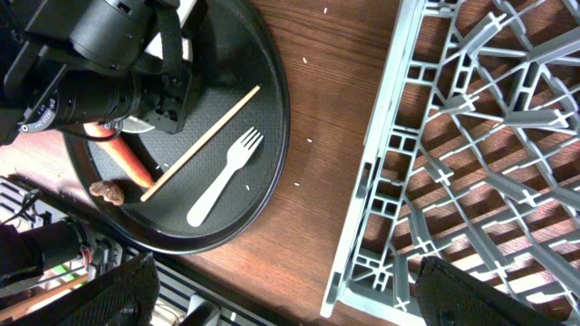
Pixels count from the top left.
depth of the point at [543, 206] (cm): 27.0
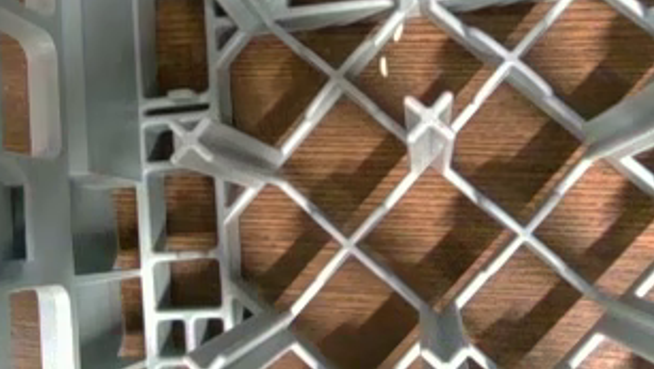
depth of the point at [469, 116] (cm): 24.0
